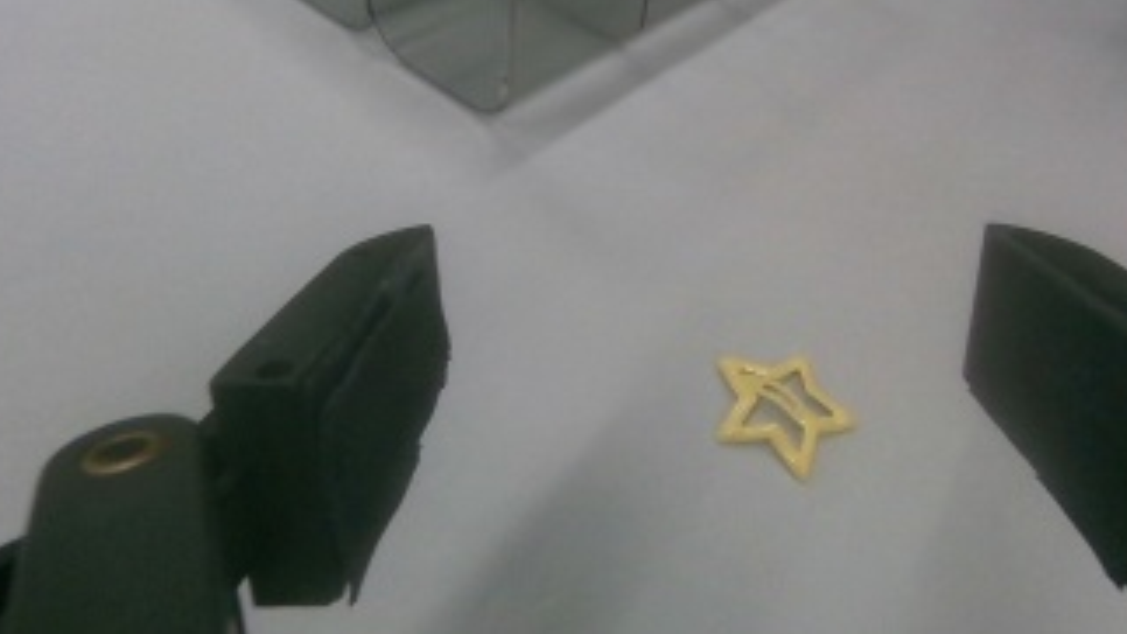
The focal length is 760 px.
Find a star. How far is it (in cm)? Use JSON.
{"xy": [810, 415], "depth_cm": 16.4}
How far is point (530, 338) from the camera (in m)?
0.17
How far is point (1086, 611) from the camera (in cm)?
14.2
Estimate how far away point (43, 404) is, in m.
0.14
